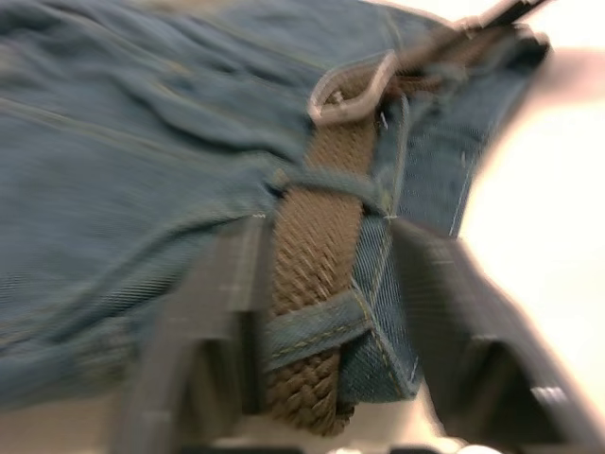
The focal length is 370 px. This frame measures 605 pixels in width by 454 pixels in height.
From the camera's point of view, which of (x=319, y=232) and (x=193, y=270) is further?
(x=319, y=232)

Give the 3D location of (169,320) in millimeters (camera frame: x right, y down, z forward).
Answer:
(-23, 16, 63)

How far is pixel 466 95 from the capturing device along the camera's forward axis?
0.242m

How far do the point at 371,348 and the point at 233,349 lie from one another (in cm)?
6.1

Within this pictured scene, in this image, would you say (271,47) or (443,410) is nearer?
(443,410)

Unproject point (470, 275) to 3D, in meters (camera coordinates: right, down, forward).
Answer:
(0.031, 0.009, 0.069)

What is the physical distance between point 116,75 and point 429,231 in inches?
10.13

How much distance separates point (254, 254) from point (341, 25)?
0.340 m

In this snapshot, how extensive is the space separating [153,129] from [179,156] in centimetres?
3.1

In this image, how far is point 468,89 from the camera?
246mm

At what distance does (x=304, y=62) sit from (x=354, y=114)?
0.115 m

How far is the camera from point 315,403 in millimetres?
102

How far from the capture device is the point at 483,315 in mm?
62

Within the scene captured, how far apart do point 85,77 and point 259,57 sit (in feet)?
0.412

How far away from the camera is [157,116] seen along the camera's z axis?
228 mm

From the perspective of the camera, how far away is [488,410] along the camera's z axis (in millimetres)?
62

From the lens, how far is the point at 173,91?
252 mm

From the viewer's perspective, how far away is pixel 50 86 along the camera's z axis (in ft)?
0.814

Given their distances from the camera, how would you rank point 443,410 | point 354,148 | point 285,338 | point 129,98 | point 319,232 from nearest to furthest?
1. point 443,410
2. point 285,338
3. point 319,232
4. point 354,148
5. point 129,98

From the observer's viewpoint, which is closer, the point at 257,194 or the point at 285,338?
the point at 285,338

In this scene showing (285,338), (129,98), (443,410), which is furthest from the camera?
(129,98)

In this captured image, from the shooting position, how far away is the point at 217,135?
0.700 ft

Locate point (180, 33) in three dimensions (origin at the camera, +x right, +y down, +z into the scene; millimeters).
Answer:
(-103, -163, 308)
